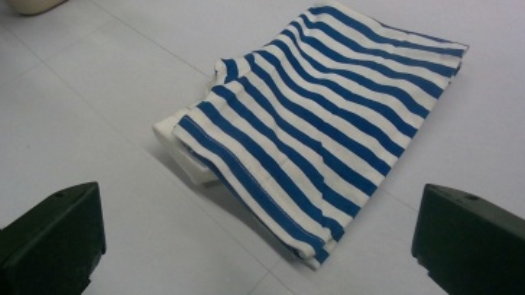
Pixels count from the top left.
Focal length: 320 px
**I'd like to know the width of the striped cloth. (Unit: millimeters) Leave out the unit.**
135

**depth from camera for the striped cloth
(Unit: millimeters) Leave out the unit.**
223

